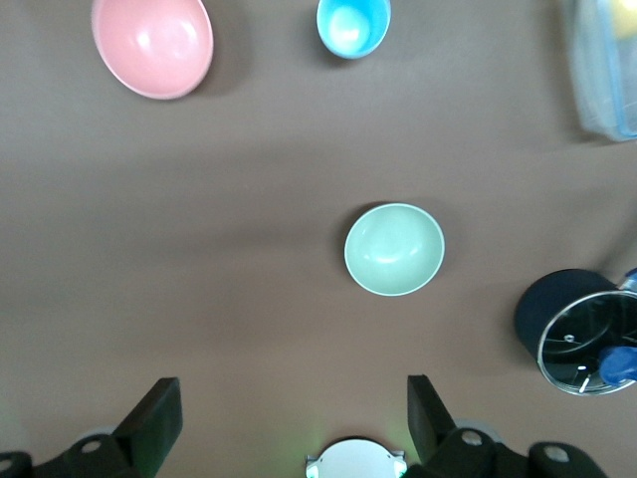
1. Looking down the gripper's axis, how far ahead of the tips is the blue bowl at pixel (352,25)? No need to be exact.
Close to 33 centimeters.
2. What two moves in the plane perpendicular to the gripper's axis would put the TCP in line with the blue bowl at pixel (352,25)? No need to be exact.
Move the gripper 5 centimeters right and 28 centimeters up.
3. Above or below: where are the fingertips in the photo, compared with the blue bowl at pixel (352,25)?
In the photo, the fingertips are below the blue bowl at pixel (352,25).
